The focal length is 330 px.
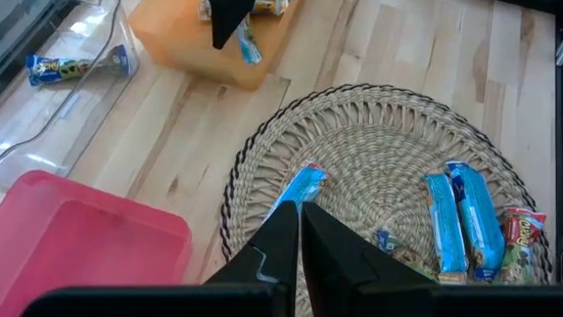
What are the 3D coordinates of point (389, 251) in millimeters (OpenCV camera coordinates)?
(114, 98, 355)

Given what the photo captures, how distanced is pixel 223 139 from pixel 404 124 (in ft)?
0.779

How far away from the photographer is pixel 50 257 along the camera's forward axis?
1.140 feet

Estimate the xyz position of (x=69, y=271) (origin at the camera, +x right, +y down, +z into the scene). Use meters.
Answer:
(-0.227, 0.121, 0.343)

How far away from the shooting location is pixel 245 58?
17.61 inches

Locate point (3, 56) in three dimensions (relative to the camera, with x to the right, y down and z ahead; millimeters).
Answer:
(-376, -137, 427)

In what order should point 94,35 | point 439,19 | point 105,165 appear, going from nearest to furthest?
1. point 105,165
2. point 94,35
3. point 439,19

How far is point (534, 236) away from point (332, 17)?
39.0 cm

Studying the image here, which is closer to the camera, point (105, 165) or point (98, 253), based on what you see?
point (98, 253)

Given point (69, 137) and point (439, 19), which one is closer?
point (69, 137)

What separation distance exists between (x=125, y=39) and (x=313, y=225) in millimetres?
445

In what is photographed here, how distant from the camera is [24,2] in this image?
0.428 meters

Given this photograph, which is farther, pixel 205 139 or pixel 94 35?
pixel 94 35

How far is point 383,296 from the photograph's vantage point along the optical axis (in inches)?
1.89

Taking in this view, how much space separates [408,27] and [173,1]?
1.178ft

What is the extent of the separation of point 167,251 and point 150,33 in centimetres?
26.8

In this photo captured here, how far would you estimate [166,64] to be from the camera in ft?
1.497

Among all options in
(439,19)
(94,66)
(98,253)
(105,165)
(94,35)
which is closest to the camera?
(98,253)

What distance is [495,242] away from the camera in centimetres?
36.2

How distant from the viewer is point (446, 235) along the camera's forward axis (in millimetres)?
363

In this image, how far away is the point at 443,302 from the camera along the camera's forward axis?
0.116 feet

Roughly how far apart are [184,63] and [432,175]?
1.140 ft

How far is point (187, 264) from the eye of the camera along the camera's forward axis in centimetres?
35.6
